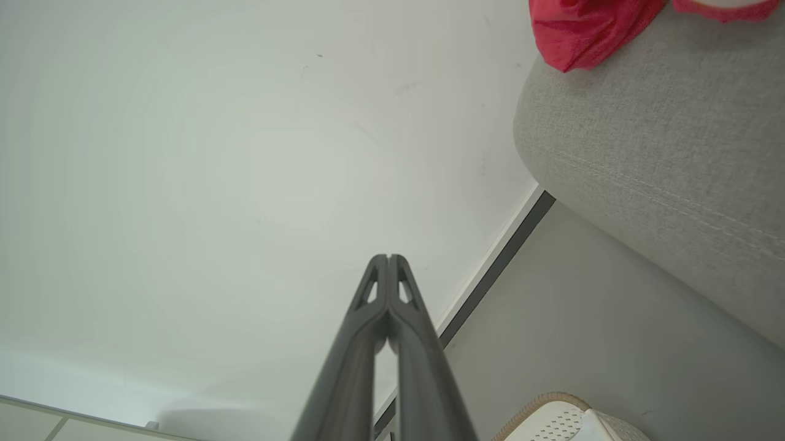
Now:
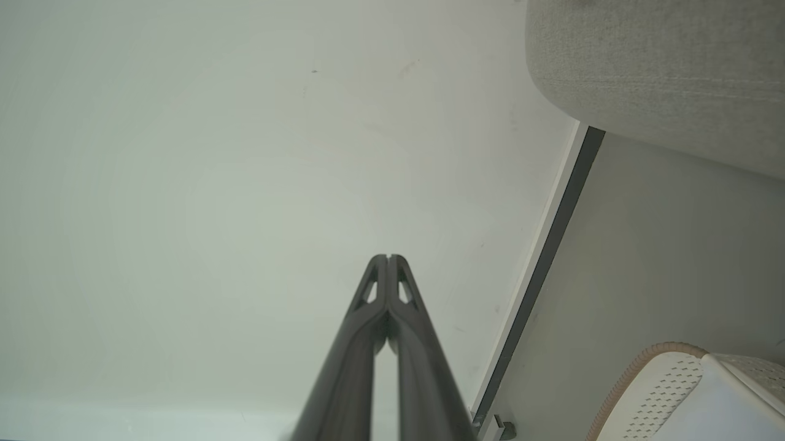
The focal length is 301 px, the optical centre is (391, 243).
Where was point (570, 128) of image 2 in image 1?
[528, 187]
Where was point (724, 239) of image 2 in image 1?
[623, 317]
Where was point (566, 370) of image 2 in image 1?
[468, 401]
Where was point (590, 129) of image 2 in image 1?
[545, 193]
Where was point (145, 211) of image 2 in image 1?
[84, 129]
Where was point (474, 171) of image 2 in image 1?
[438, 199]
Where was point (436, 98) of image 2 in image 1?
[425, 122]
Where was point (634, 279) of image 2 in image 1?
[545, 332]
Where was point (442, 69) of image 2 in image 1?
[438, 99]
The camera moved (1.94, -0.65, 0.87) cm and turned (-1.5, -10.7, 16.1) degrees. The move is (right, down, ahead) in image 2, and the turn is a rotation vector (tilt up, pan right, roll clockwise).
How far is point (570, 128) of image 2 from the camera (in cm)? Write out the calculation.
In image 1: (528, 187)
Lens distortion: small
Without the rotation = (528, 187) rotated by (1.5, 10.7, -16.1) degrees = (578, 124)
Disparity in x = 578 - 570 = 8 px, too small to triangulate
Depth ≈ 61.0 cm
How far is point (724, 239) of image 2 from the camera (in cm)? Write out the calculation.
In image 1: (623, 317)
Lens distortion: too large to triangulate
Depth ≈ 39.7 cm
